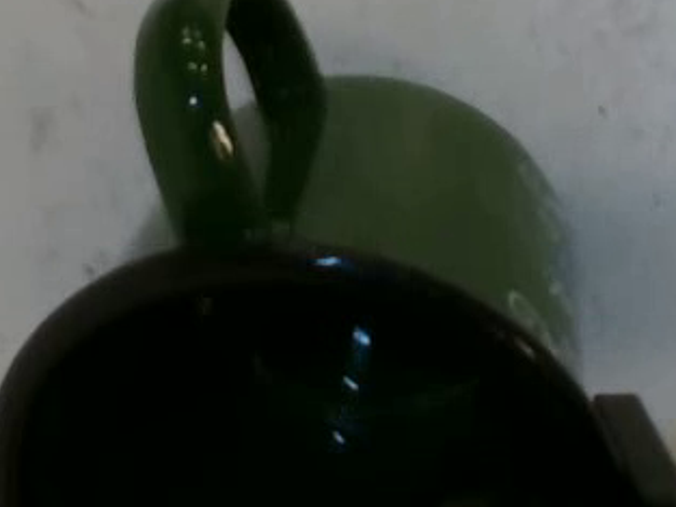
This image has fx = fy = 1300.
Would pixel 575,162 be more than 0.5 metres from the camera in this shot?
Nope
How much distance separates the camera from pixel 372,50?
0.27 metres
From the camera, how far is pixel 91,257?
0.29 metres
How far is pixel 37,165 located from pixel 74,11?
0.04 metres
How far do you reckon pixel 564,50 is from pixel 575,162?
0.02 metres
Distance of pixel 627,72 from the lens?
0.26 metres
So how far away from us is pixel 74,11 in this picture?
0.29 metres
